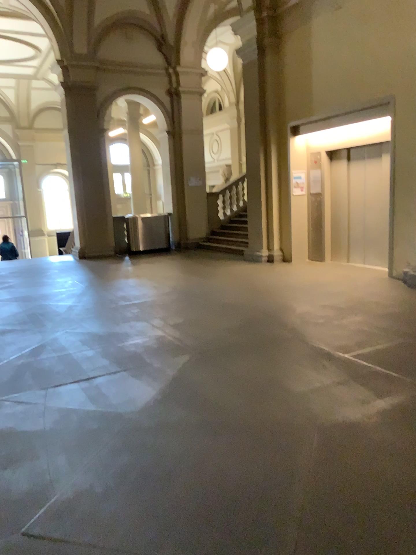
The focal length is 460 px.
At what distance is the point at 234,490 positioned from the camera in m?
2.18

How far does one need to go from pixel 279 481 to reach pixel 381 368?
1.69 meters

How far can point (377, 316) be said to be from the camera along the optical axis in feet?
16.3

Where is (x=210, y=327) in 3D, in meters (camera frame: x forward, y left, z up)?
(4.91, -0.01, -0.55)

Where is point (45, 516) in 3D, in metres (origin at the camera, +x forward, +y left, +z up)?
(2.07, 0.73, -1.08)

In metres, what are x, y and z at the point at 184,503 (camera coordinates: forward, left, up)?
(2.10, 0.11, -1.03)

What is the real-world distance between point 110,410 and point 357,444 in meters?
1.58

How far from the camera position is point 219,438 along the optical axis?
267cm

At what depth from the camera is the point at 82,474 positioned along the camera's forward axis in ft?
7.76

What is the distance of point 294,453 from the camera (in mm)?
2471

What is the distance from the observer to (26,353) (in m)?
4.32

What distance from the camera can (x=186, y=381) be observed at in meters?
3.51

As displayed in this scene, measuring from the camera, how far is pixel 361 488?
2.16m

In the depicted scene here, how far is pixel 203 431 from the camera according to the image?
2.75 meters

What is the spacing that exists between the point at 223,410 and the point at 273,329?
71.6 inches

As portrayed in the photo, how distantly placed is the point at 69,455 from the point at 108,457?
229 millimetres

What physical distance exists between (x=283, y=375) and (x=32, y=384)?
6.42 ft
